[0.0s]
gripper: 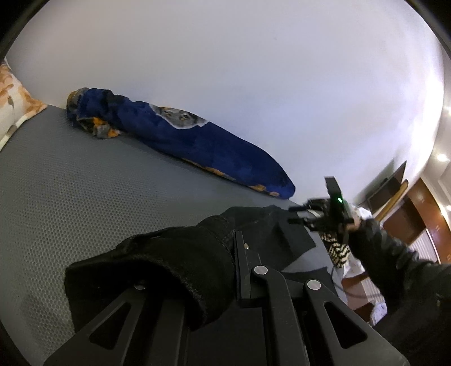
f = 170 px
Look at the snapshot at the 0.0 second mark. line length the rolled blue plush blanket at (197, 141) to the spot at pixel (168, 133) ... 0.072 meters
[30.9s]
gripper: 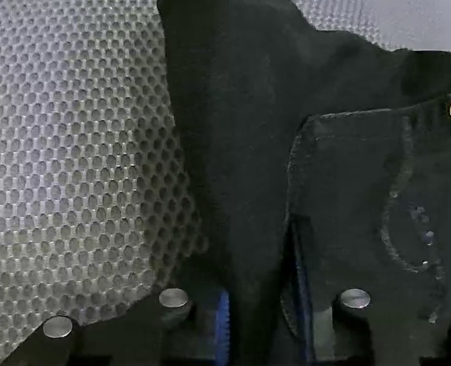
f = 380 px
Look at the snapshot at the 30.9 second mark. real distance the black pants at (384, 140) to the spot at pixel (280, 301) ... 0.087 meters
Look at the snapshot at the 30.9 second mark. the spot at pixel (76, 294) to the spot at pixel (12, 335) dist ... 0.032 meters
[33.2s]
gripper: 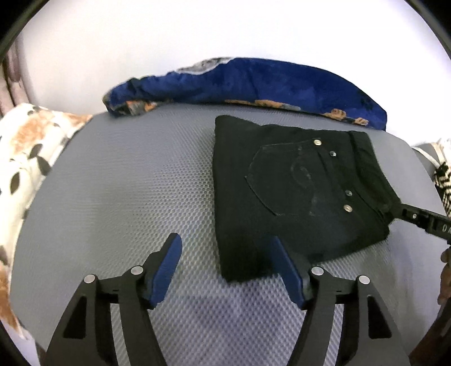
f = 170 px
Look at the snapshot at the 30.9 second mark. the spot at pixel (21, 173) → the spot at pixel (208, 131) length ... 0.084 meters
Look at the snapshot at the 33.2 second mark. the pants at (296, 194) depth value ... 0.193 meters
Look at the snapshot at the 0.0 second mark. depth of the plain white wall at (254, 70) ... 0.387 meters
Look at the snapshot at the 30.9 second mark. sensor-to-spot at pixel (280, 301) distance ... 0.115 meters
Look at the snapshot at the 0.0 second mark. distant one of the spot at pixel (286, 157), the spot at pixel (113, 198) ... the spot at pixel (286, 157)
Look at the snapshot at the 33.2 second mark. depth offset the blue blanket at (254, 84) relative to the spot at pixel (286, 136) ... 0.072 meters
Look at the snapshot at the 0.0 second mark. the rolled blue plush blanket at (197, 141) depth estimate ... 0.387 meters
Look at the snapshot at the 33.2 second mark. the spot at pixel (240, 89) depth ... 0.317 meters
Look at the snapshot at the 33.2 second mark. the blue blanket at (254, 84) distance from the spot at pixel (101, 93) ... 0.477 meters
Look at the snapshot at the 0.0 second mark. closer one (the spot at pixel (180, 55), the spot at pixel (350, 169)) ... the spot at pixel (180, 55)
